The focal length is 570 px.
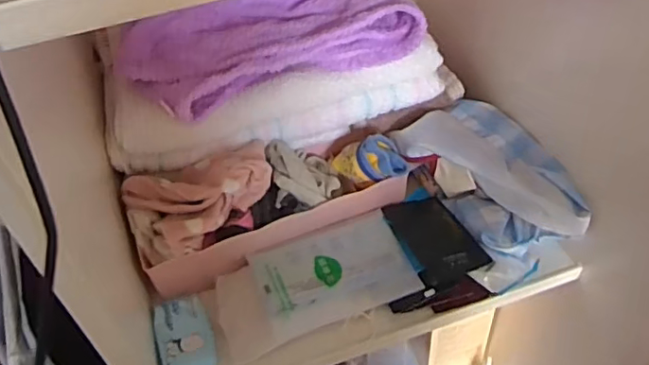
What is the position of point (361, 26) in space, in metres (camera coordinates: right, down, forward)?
(0.035, -0.147, 0.535)

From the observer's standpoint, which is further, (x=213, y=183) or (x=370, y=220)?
(x=370, y=220)

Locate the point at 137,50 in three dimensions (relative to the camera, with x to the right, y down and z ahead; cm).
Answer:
(-17.8, -12.5, 53.5)

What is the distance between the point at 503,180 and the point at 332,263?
0.576ft

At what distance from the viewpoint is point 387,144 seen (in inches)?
22.62

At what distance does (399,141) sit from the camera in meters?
0.588

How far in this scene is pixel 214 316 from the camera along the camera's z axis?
0.522 m

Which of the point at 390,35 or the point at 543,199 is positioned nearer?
the point at 543,199

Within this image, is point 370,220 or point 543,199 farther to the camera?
point 370,220

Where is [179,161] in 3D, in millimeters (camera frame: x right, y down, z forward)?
(-141, -21, 548)

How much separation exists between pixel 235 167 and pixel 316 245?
11.0cm

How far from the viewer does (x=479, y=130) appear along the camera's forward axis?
0.581 m

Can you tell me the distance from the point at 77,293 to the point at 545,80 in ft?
1.556

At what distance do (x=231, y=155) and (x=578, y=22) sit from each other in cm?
33.5

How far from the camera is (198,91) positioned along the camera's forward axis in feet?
1.667

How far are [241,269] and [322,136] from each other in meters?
0.159

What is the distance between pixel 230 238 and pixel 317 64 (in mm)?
187

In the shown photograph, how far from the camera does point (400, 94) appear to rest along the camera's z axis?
23.00 inches

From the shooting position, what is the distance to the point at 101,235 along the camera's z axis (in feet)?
1.659

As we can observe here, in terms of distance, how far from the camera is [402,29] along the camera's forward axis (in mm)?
566

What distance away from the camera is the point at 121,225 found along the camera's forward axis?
51.8 cm
